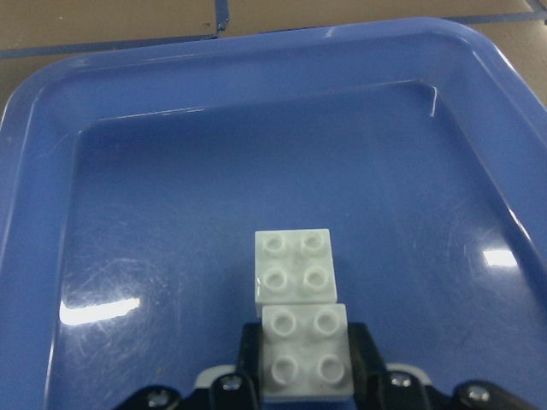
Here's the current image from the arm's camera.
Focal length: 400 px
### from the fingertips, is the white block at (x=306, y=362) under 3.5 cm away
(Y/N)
Y

